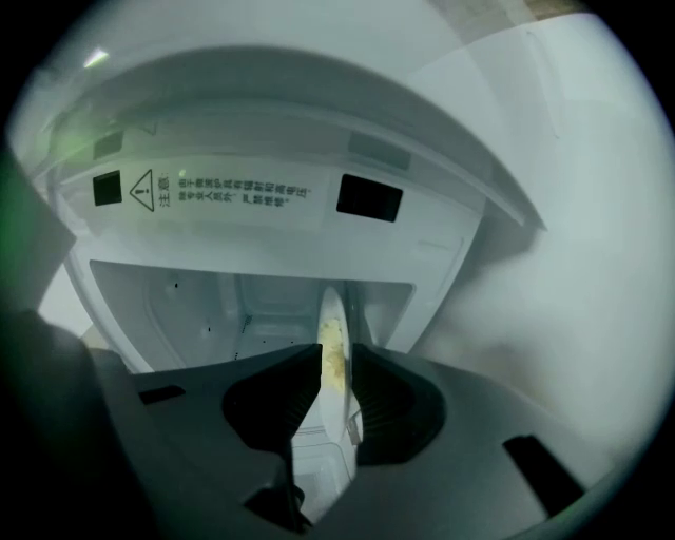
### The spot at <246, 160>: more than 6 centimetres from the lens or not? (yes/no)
No.

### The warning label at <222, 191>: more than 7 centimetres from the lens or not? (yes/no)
No.

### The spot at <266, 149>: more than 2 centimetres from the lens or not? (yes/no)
Yes.

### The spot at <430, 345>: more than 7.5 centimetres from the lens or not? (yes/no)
Yes.

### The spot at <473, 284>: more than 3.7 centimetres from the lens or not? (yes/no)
Yes.

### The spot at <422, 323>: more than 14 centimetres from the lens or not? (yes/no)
No.

